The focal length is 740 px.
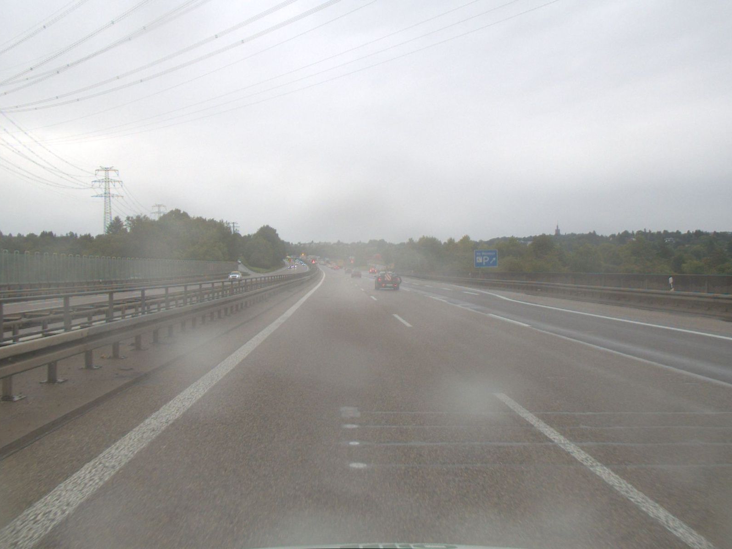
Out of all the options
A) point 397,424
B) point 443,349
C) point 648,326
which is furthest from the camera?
point 648,326

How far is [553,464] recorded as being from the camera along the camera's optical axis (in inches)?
240

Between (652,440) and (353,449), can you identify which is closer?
(353,449)

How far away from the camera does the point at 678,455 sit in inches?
250

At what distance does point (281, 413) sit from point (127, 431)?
5.54 feet

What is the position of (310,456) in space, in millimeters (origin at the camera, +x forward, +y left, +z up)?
(6239, 469, -1465)

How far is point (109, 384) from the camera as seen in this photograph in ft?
31.2

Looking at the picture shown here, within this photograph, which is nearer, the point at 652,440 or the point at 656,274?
the point at 652,440

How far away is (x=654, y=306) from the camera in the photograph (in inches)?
1283

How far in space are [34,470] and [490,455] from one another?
368 centimetres

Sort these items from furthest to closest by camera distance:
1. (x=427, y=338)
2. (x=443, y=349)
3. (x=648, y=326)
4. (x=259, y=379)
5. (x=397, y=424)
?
1. (x=648, y=326)
2. (x=427, y=338)
3. (x=443, y=349)
4. (x=259, y=379)
5. (x=397, y=424)

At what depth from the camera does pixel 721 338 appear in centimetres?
1799

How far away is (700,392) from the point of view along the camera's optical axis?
31.9ft

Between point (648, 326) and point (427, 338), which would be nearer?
point (427, 338)

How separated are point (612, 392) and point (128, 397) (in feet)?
20.2

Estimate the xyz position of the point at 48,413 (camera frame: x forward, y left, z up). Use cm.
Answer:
(762, 328, -137)

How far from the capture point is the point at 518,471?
5.72m

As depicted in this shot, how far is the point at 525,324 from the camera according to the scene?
74.6 feet

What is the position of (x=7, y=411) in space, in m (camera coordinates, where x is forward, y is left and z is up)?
(7.51, 3.66, -1.34)

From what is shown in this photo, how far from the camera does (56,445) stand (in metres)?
6.57

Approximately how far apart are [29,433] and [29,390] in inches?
96.8

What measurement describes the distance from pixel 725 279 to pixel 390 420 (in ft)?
86.5

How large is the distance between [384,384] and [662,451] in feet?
14.6
